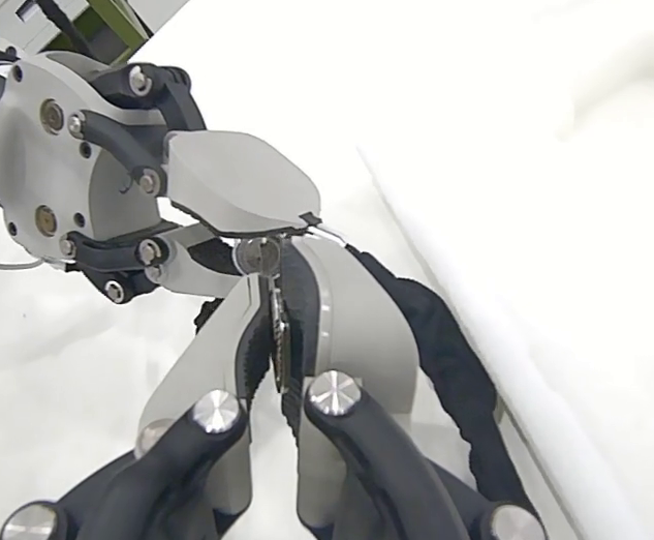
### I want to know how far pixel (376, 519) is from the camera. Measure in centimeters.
7.6 cm or so.

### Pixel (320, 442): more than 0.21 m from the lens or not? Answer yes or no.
no

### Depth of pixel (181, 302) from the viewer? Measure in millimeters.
Maybe 313 mm.

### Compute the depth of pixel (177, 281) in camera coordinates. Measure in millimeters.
Depth: 174 mm.

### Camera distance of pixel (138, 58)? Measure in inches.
Roughly 18.3 in.

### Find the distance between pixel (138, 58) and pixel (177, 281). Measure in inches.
roughly 14.9 in

